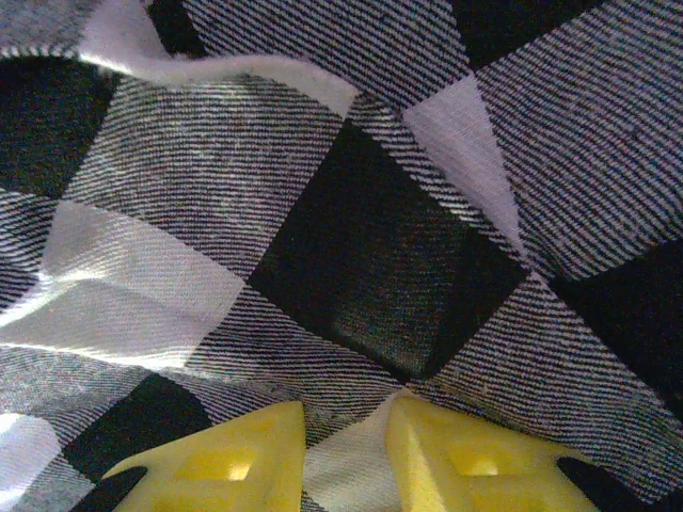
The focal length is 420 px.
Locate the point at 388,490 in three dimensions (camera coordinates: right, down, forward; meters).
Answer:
(0.010, 0.051, 0.089)

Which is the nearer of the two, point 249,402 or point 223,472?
point 223,472

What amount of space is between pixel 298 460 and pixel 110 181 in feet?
0.218

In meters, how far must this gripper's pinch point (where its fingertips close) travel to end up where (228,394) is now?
0.028

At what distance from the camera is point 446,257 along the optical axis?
2.90 inches

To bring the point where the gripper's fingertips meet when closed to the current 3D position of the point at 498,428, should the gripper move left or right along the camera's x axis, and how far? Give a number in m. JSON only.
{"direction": "right", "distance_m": 0.026}

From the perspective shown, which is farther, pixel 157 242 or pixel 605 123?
pixel 157 242

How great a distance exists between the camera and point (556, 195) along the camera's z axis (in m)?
0.067

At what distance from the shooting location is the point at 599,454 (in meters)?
0.074

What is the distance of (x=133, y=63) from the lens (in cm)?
7.4

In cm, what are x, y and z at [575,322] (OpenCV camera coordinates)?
(3.8, 1.1, 6.8)

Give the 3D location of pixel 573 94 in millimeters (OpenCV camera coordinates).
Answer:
(36, -25, 64)

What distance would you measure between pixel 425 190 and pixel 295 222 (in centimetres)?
2.5

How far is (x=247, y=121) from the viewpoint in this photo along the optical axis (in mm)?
75

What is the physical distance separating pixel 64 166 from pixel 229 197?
0.035 metres

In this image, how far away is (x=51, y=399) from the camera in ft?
0.341

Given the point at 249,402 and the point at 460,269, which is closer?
the point at 460,269

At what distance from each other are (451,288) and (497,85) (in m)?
0.035

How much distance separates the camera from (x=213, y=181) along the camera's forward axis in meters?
0.079

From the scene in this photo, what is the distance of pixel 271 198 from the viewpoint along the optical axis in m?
0.080

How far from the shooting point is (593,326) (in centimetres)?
6.8

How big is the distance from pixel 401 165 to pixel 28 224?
77 millimetres

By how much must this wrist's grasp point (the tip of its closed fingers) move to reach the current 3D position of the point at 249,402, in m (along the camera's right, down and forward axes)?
(-0.023, -0.004, 0.000)

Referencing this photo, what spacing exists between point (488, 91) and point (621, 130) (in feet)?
0.070

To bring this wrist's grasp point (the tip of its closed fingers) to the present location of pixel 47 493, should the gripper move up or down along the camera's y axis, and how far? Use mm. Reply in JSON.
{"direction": "down", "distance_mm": 25}
